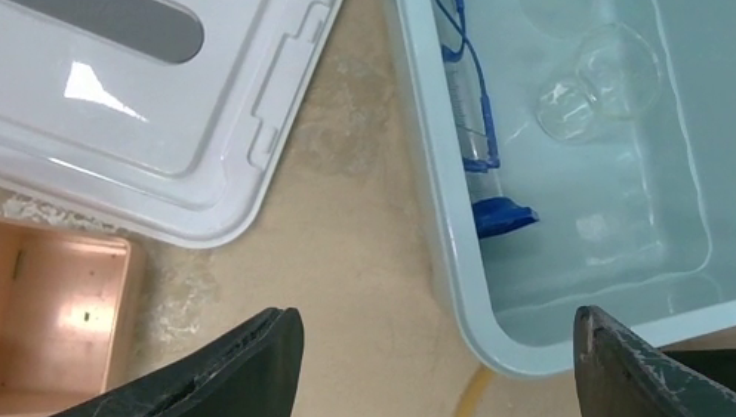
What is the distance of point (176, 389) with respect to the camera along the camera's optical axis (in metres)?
0.10

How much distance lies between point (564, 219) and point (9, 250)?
1.024ft

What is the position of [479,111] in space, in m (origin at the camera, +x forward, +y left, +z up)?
(0.406, -0.073, 0.063)

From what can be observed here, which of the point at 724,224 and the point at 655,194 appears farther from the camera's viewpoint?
the point at 655,194

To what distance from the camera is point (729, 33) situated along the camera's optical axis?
1.107ft

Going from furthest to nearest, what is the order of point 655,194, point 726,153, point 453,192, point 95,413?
point 655,194 → point 726,153 → point 453,192 → point 95,413

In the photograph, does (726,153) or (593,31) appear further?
(593,31)

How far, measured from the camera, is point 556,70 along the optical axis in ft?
1.38

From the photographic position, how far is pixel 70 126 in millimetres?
364

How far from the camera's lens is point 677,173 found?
39.2 cm

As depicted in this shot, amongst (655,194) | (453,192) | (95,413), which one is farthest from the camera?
(655,194)

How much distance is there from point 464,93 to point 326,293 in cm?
15.2

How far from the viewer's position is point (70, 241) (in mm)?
361

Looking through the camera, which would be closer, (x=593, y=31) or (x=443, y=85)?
(x=443, y=85)

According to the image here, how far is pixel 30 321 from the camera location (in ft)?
1.18

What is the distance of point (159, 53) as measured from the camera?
376 mm

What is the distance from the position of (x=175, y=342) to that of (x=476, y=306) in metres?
0.19

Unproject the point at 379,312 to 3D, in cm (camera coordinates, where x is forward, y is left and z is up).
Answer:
(38.4, -0.9, -6.2)

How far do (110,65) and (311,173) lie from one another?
122mm

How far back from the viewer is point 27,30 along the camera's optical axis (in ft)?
1.21

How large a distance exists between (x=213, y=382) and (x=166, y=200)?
0.921 ft

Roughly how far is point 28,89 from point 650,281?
0.38 m

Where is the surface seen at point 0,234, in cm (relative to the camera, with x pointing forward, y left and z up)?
(33.2, 17.2, -1.2)
